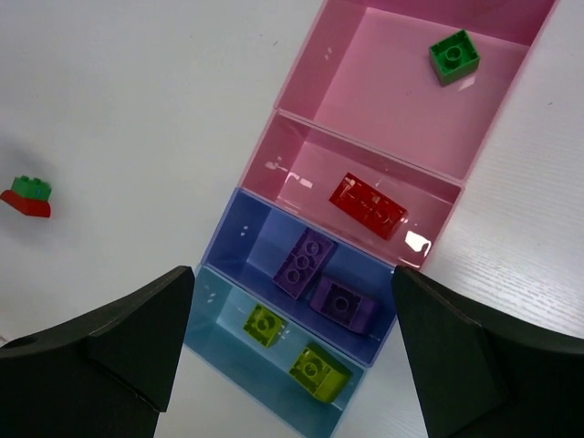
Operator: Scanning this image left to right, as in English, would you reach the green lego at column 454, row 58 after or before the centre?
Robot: after
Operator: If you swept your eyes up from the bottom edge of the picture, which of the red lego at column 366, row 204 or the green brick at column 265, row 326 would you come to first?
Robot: the green brick
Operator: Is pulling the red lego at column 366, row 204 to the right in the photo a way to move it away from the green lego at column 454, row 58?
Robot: no
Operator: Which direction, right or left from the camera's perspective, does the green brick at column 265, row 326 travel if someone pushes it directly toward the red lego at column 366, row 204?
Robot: right
